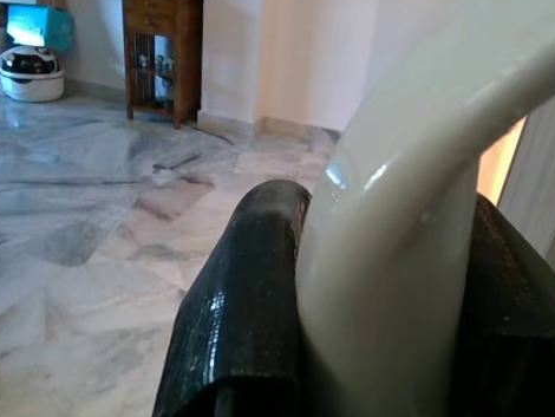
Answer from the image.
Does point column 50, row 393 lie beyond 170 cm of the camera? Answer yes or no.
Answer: No
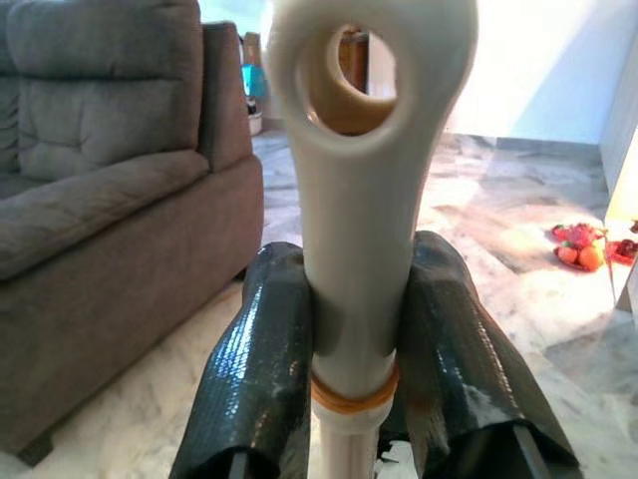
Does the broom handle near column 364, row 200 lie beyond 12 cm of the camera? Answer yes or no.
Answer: No
